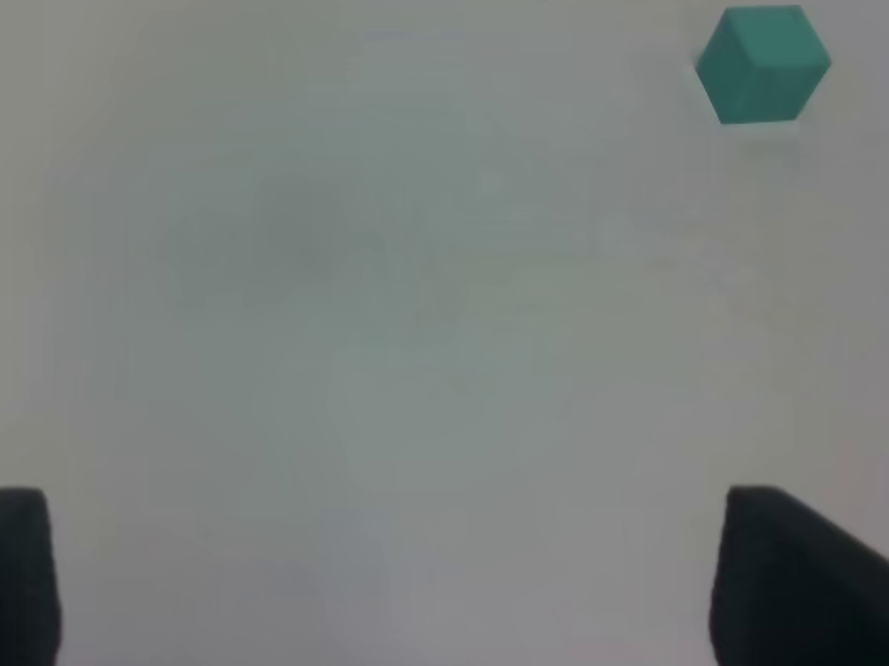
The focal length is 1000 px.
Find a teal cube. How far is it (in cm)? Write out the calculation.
Position in the image: (765, 61)
Endpoints: (698, 65), (828, 65)
Size in the image = 828 - 698 = 130 px
True size ~ 6.1 cm
Depth = focal length * true size / size in the image = 1000 * 6.1 / 130 = 46.9 cm
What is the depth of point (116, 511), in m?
0.346
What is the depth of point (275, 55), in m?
0.489
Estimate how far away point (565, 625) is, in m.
0.343
